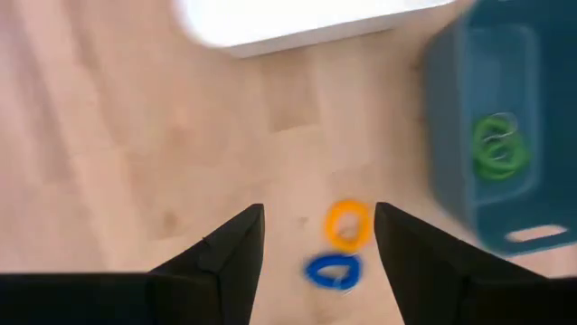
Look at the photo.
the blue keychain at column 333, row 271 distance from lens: 29.7 centimetres
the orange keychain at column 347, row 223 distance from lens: 29.3 centimetres
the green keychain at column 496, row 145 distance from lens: 28.4 centimetres
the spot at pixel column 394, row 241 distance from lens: 8.8 centimetres
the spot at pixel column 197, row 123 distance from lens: 26.7 centimetres
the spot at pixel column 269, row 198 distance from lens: 28.3 centimetres
